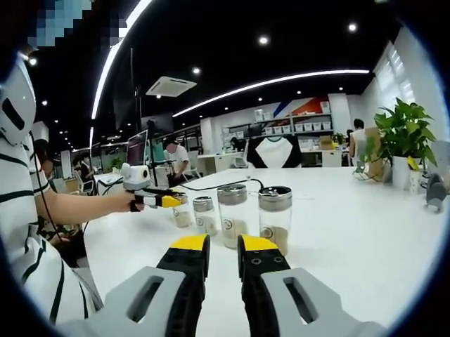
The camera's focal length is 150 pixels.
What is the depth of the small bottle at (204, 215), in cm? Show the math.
Physical size ≈ 4.2 cm
Endpoints: (195, 217), (214, 215)
Size in the image = √((214 − 195)² + (217 − 215)²) = 19 px
Distance = focal length × physical size ÷ size in the image = 150 × 4.2 ÷ 19 = 33.2 cm
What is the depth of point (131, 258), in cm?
22.7
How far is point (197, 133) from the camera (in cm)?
587.9
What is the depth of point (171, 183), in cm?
236.1
